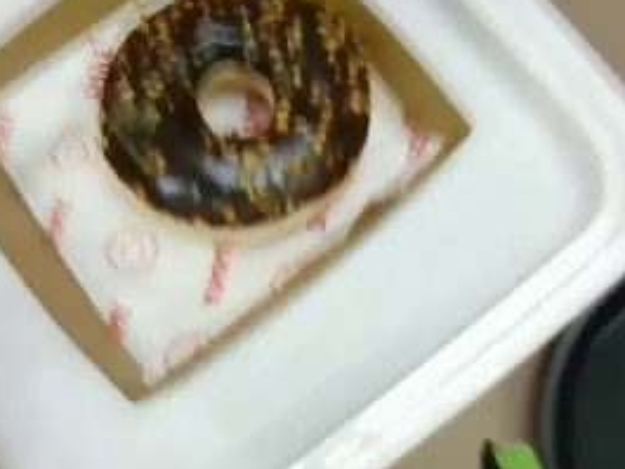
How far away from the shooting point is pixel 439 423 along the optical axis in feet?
0.884

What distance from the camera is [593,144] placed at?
0.289 m

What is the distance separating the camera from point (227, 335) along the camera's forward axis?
0.937 ft

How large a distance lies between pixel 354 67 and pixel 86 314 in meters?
0.124

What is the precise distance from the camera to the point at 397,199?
29.4 cm

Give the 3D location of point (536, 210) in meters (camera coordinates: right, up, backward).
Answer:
(0.080, 0.009, -0.297)

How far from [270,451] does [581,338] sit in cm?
11.6

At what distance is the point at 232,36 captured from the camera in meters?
0.281

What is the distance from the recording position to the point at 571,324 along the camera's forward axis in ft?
0.954

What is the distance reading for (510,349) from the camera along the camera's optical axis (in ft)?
0.893

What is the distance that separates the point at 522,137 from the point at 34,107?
0.591ft

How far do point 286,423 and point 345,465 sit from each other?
0.030 m

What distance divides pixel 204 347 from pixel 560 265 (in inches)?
4.84

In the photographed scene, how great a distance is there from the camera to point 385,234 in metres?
0.299

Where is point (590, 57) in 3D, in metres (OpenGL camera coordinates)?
(0.102, 0.063, -0.294)

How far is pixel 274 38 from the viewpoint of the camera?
11.07 inches

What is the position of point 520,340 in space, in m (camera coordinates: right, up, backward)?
(0.069, -0.034, -0.273)

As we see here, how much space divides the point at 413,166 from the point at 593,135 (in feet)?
0.213
